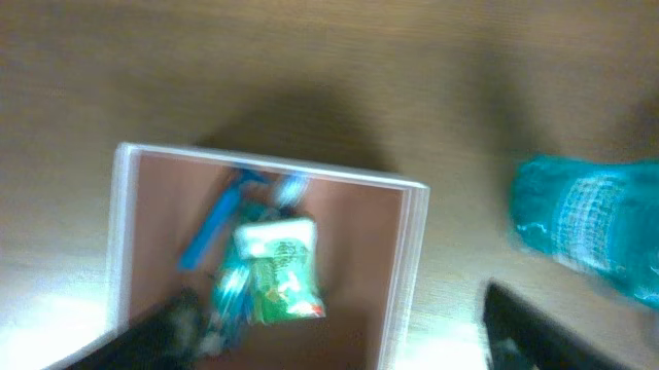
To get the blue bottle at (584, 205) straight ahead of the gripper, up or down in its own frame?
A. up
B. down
B
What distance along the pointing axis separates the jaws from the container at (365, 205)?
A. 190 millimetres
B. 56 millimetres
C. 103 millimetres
A
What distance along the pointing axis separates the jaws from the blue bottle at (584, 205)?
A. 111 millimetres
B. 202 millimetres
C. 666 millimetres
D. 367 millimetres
A
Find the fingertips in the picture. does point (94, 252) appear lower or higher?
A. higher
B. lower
A
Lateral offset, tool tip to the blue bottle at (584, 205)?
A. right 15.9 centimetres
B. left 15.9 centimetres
A
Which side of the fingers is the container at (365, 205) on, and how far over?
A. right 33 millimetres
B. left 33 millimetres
A
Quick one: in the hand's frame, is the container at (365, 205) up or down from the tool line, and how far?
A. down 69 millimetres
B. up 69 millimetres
A
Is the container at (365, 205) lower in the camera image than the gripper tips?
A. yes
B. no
B
